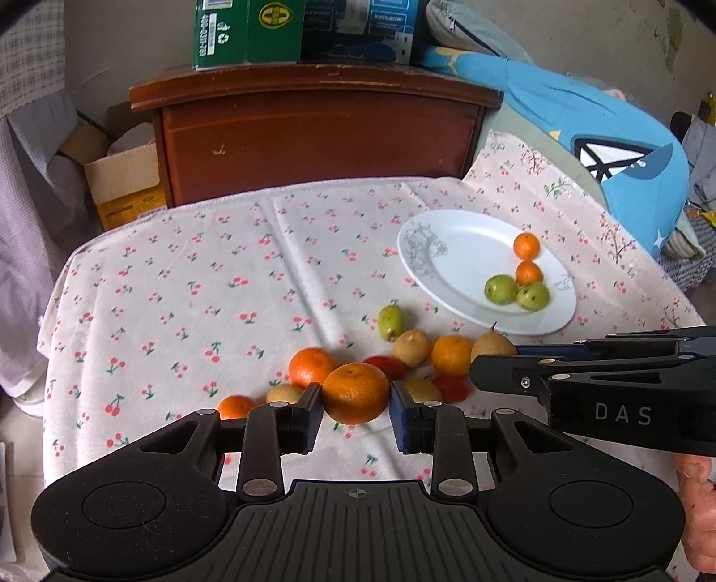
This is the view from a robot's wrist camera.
<question>What depth does the camera see the cherry-print tablecloth at (188, 286) at in mm? Leave out the unit.</question>
<answer>272</answer>
<question>Identify the one closer to the camera: the spot at pixel (461, 147) or the spot at pixel (594, 96).</question>
<answer>spot at pixel (594, 96)</answer>
<question>What's the distance from my viewpoint to the spot at pixel (418, 420) in mm? Leave out the unit.</question>
<answer>104</answer>
<question>If I'm looking through this camera, how far away is the spot at pixel (610, 177) in mm? Leave out the unit.</question>
<answer>287</answer>
<question>Quick one: depth of the spot at pixel (510, 130) in mm? Leave out the unit.</question>
<answer>406</answer>
<question>Can you measure the cherry-print tablecloth at (188, 286) to the spot at pixel (329, 245) in mm? Leave out the unit.</question>
<answer>144</answer>
